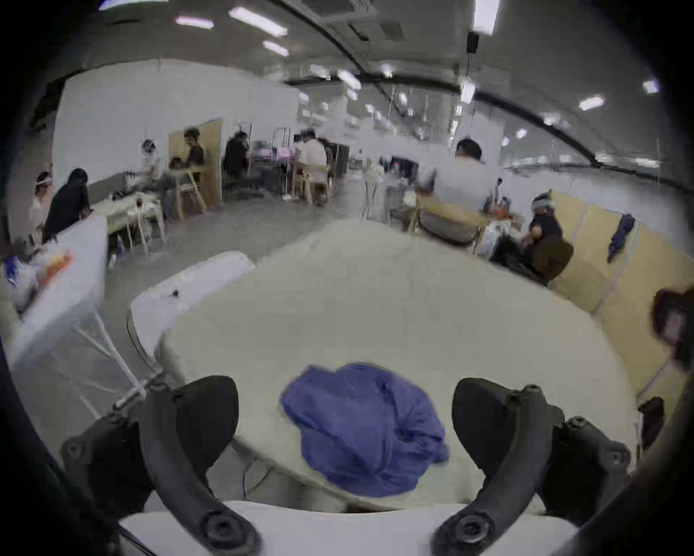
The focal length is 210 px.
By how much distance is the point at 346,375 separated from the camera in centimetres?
33.5

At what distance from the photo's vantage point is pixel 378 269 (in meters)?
0.722

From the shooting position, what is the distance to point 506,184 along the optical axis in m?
4.623

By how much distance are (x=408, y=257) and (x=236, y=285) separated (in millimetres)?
667

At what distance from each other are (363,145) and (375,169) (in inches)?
225.86

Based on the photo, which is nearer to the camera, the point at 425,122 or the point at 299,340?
the point at 299,340

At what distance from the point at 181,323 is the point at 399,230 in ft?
3.595

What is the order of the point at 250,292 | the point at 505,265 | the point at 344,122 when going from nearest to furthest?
the point at 250,292 → the point at 505,265 → the point at 344,122

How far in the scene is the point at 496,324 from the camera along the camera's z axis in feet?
1.805

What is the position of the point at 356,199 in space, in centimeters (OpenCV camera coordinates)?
(19.4, -158.7, 389.3)

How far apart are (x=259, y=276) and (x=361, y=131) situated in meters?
7.297

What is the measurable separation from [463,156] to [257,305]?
4.919 feet

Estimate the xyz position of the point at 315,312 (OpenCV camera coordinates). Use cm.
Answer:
(-8.0, 8.3, 50.0)

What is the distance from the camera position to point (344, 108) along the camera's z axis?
214.01 inches

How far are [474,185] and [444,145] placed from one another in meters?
6.038

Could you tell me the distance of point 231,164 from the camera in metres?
2.682

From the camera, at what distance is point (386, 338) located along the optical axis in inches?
18.19

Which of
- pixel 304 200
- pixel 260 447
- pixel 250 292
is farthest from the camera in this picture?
pixel 304 200

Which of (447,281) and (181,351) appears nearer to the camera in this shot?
(181,351)

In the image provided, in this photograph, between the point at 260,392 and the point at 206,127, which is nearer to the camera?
the point at 260,392

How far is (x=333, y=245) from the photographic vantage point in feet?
2.684

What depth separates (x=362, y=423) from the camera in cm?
25.4

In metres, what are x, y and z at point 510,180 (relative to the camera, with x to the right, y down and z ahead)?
(5.020, -3.034, 4.507)
